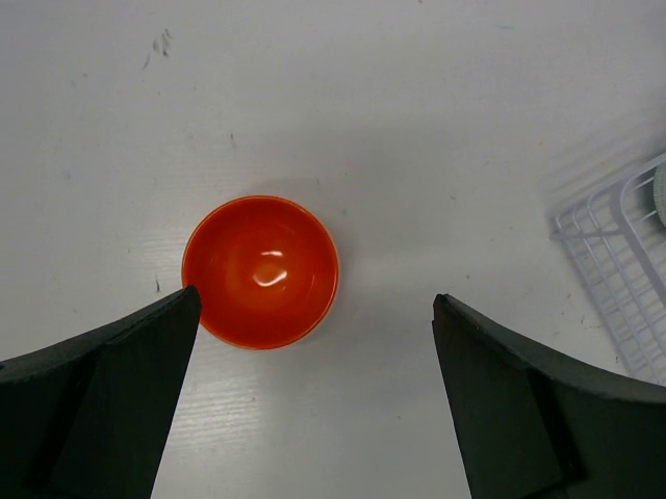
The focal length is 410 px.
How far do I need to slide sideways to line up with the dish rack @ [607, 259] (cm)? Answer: right: 27.4
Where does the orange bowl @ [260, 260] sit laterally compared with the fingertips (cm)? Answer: left: 5.3
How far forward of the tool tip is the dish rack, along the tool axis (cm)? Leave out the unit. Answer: 16.9
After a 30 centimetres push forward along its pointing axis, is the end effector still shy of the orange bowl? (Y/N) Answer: N
